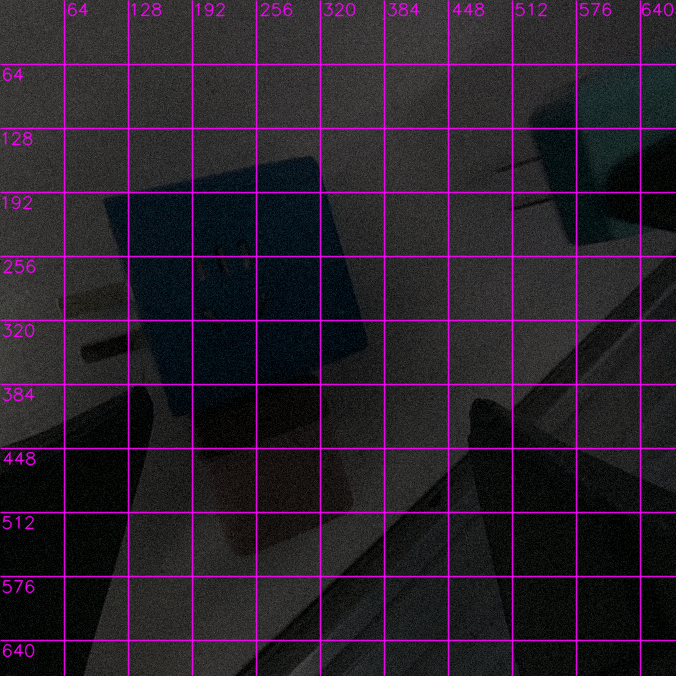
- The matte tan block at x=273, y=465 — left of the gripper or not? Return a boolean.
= True
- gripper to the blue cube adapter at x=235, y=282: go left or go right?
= left
